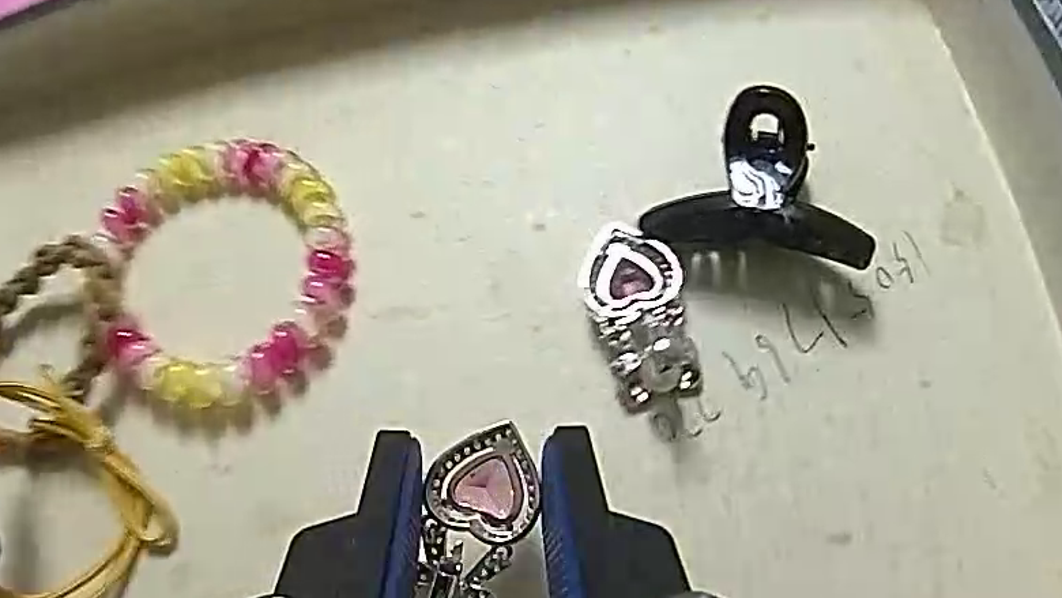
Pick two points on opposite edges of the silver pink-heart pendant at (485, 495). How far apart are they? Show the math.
Actual size: about 1.8 cm
Edge pixels: (459, 443), (509, 543)
Apparent size = sqrt((509 - 459)^2 + (543 - 443)^2) = 112 px
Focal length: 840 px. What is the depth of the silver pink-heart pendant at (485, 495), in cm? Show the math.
Depth = focal length * actual size / apparent size = 840 * 1.8 / 112 = 13.5 cm
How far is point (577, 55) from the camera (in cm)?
19.1
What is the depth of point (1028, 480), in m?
0.121
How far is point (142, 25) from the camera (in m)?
0.210
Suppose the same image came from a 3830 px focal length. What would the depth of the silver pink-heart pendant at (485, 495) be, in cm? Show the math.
Depth = focal length * actual size / apparent size = 3830 * 1.8 / 112 = 61.6 cm
